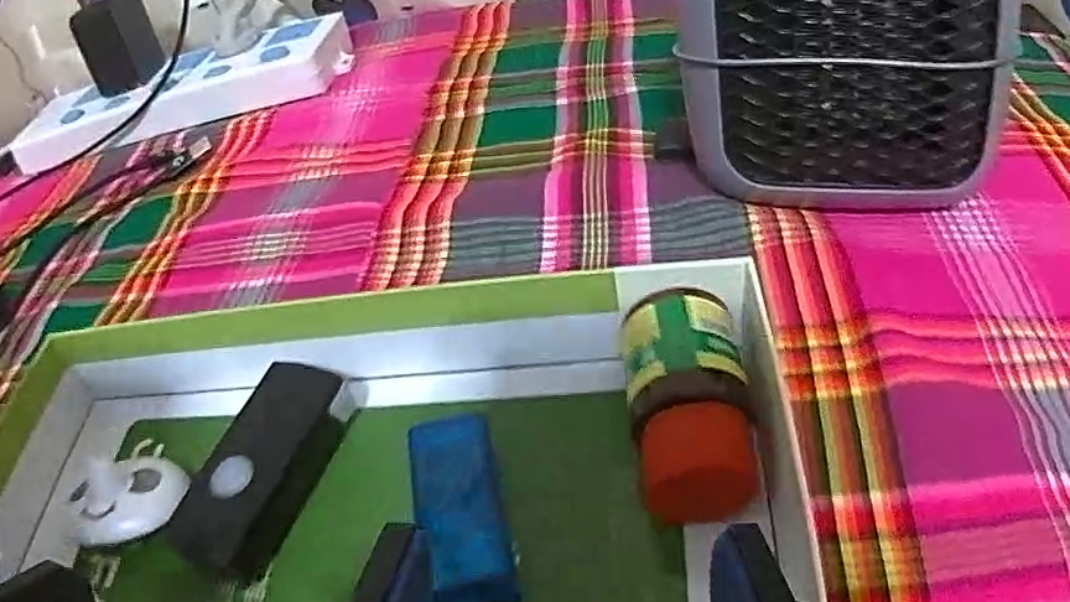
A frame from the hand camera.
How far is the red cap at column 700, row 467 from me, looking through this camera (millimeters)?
approximately 168 mm
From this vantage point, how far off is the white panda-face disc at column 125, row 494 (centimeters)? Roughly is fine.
approximately 19 cm
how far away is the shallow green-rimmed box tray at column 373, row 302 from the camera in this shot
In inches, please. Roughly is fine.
approximately 8 in
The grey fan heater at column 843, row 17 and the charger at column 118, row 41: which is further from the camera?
the charger
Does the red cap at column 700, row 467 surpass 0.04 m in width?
no
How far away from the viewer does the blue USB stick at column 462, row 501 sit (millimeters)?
approximately 181 mm
